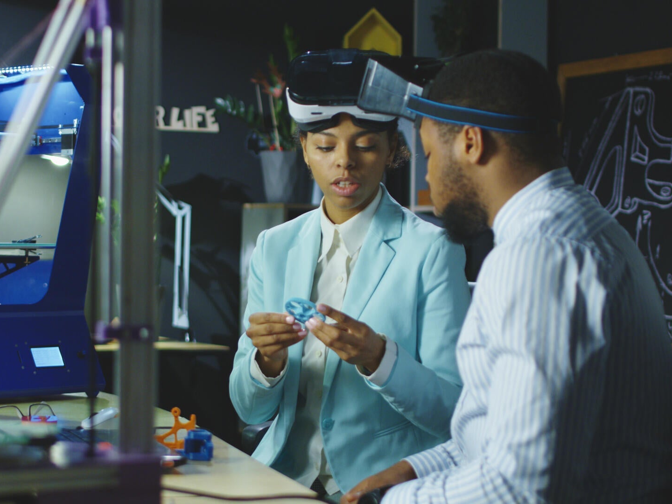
### What is the true 3D distance from the woman wearing vr headset at column 360, row 297 to the spot at pixel column 492, row 197 in meters? No need to be exact.
Approx. 0.4 meters.

### Give me the range from the camera to the woman wearing vr headset at column 360, row 297. Measure in meters. No need to be exact.
Approx. 2.0 meters.

### Work out how far the spot at pixel column 453, row 257 is from the camera's viewpoint. Measure in meters. No need to be exact.
Approx. 2.0 meters.

### Please tell me the depth of the spot at pixel column 59, row 191 as seen from the camera. Measure in meters. No need to be exact.
Approx. 2.2 meters.

### What depth does the camera see the spot at pixel column 492, row 197 at in meters? No need to be exact.
Approx. 1.7 meters.

### The spot at pixel column 140, row 177 closer than 3 meters to the lens? (yes/no)
Yes.

